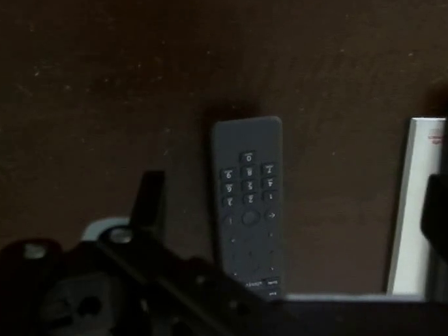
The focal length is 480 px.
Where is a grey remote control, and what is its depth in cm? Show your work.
Pixel: (249, 207)
Edges: (213, 207), (281, 207)
Size in the image = 281 - 213 = 68 px
Actual size ~ 4.5 cm
Distance from the camera = focal length * actual size / size in the image = 480 * 4.5 / 68 = 31.8 cm
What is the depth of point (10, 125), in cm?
30.0
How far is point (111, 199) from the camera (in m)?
0.321
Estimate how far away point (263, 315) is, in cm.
8.2
